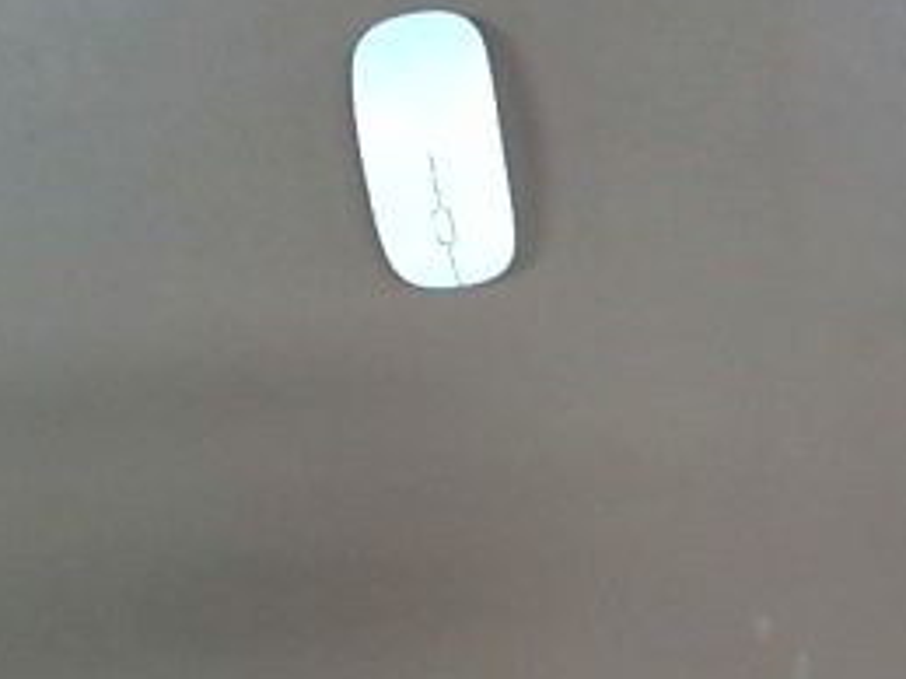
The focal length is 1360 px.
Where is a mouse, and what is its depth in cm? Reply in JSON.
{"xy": [428, 117], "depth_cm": 55.5}
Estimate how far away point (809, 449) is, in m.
0.585
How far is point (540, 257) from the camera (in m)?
0.576
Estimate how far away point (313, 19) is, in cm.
56.1
